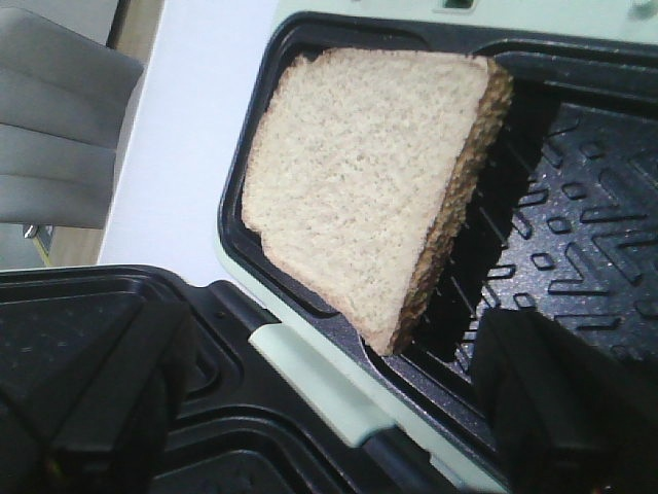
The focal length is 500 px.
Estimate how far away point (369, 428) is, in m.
0.187
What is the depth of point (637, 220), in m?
0.147
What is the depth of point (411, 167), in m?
0.183
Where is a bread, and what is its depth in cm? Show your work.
Pixel: (373, 138)
Edge pixels: (314, 290), (408, 52)
Size in pixels = √((408 − 314)² + (290 − 52)²) = 256 px
Real size ≈ 10.2 cm
Depth = focal length × real size / size in pixels = 500 × 10.2 / 256 = 19.9 cm
